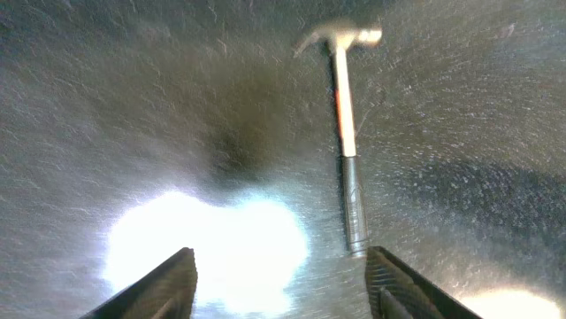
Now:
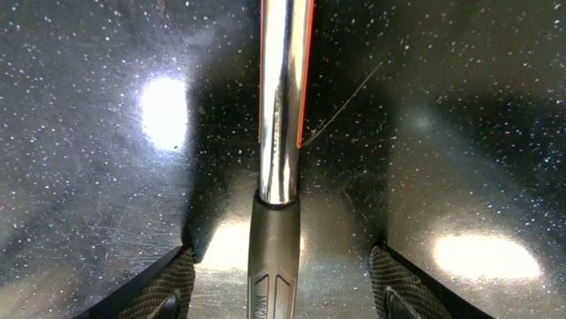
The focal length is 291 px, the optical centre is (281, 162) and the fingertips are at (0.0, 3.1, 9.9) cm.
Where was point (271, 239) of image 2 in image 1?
[352, 172]
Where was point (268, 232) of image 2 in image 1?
[350, 168]
